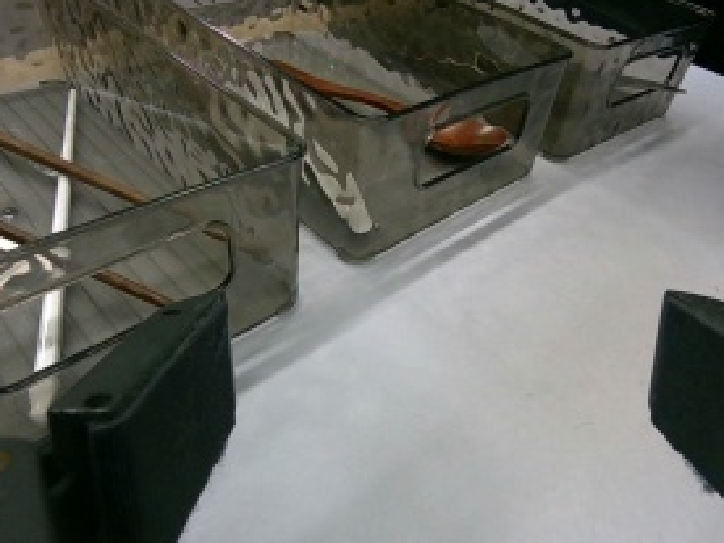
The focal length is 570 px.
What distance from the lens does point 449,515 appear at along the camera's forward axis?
0.185 metres

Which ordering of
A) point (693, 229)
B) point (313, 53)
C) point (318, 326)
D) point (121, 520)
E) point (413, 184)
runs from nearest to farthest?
point (121, 520) → point (318, 326) → point (413, 184) → point (693, 229) → point (313, 53)

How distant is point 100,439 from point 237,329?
171 millimetres

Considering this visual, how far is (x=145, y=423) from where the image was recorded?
6.7cm

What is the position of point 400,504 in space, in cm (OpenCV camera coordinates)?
(1.3, 7.8, 18.7)

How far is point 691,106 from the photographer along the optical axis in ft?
1.484

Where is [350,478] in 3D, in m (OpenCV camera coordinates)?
(-0.004, 0.071, 0.193)

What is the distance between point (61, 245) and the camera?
15.8 centimetres

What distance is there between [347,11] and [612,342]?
0.327 m

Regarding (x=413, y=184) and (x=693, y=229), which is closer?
(x=413, y=184)

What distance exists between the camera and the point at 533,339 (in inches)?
9.75

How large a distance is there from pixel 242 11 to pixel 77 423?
44.9cm

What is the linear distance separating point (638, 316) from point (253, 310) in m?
0.178

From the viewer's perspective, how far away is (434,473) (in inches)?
7.71

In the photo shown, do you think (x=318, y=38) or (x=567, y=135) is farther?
(x=318, y=38)

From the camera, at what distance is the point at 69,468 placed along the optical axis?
0.065 m

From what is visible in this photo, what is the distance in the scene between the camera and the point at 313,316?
0.814 feet

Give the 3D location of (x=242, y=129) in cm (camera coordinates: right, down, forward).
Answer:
(-4.7, -5.6, 23.0)

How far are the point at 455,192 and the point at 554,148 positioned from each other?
0.108 m

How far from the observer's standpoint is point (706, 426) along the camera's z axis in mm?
81

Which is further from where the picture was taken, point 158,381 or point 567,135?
point 567,135

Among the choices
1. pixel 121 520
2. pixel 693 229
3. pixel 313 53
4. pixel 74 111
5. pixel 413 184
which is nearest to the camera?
pixel 121 520

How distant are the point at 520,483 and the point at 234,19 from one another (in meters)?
0.401
